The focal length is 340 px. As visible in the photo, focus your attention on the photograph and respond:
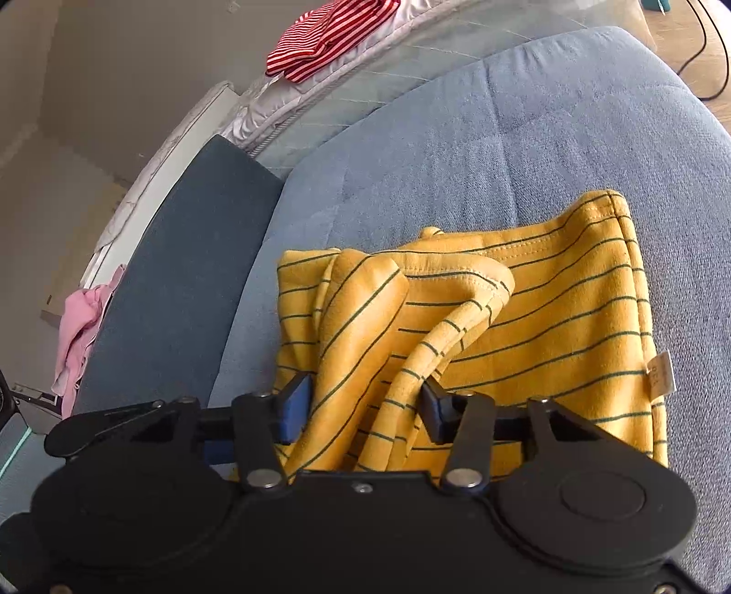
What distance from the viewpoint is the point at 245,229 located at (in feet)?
1.668

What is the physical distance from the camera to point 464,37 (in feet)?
1.085

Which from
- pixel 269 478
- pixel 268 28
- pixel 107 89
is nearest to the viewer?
pixel 269 478

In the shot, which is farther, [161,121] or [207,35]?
[161,121]

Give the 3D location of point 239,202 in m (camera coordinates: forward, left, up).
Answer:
(0.510, 0.199, 0.151)

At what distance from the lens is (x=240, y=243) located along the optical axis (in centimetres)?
49.6

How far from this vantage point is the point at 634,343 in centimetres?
9.8

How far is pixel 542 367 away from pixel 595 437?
7.1 centimetres

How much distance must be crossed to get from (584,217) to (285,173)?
56.7 centimetres

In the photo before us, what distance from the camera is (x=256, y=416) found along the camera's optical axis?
0.078 m

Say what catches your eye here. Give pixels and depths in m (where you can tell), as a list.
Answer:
- yellow garment (571, 320): 0.124 m
- dark blue armrest (183, 274): 0.421 m
- white tag (660, 373)

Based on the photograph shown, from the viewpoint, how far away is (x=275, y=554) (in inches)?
1.46

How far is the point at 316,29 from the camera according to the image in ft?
1.195

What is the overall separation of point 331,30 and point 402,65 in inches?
4.63

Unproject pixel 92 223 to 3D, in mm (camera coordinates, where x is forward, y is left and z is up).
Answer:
(2902, 3105, 823)

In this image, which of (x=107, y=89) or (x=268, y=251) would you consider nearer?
(x=268, y=251)

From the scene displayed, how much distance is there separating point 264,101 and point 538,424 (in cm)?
54.2

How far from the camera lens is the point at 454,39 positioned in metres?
0.337
